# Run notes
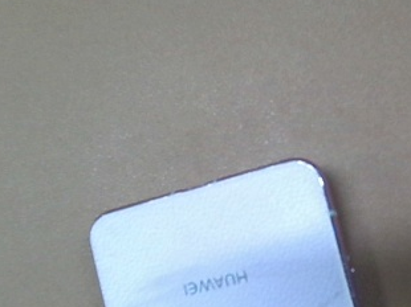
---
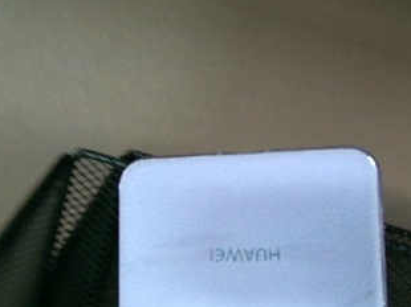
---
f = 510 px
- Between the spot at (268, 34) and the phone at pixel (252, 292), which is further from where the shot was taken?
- The spot at (268, 34).
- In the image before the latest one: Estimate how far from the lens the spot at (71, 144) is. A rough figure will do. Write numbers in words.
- Nineteen centimetres.
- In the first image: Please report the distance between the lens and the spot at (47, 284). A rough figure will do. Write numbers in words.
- Eighteen centimetres.
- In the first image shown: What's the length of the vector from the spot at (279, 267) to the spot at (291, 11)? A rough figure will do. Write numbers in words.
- Eight centimetres.
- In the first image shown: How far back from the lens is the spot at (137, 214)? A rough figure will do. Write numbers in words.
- Fifteen centimetres.
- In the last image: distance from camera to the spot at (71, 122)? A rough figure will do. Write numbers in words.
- Twenty-eight centimetres.
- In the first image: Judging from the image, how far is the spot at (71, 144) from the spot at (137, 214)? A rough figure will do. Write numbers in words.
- Five centimetres.
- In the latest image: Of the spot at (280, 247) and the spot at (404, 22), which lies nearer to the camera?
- The spot at (280, 247).
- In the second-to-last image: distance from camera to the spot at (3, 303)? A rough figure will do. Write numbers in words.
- Nineteen centimetres.
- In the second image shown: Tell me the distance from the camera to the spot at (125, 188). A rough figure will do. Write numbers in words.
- Fifteen centimetres.
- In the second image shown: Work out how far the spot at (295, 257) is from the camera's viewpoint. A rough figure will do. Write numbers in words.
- Fourteen centimetres.
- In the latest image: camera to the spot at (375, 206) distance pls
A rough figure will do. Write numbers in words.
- Fourteen centimetres.
